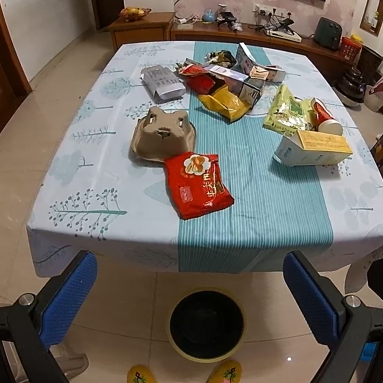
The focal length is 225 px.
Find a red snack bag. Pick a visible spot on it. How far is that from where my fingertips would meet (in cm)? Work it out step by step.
Where the fingertips would meet: pixel (186, 248), depth ≈ 13.1 cm
Red snack bag: pixel (198, 185), depth ≈ 31.0 cm
Ahead = object depth − fingertip depth = 31.0 − 13.1 = 17.9 cm
Right of the fingertips ≈ 1.5 cm
Down from the fingertips ≈ -4.0 cm
Total distance = √(ahead² + right² + down²) = √(17.9² + 1.5² + (-4.0)²) = 18.4 cm
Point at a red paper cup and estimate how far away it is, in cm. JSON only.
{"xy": [326, 116], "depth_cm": 35.6}
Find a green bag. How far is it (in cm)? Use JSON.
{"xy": [285, 111], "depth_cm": 39.7}
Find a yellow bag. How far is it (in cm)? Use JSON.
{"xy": [225, 103], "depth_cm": 40.3}
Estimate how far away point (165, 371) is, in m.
0.662
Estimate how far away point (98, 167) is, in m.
0.348
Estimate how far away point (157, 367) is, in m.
0.668
